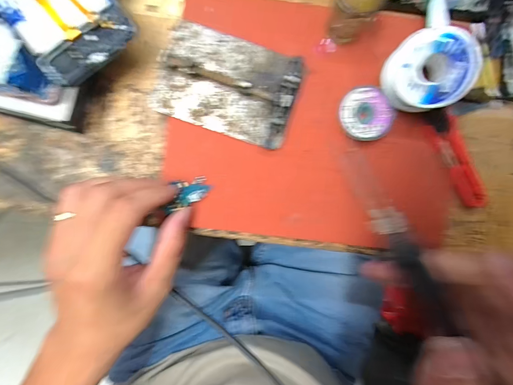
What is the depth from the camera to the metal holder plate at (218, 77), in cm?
22.4
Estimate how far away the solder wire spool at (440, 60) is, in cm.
20.8
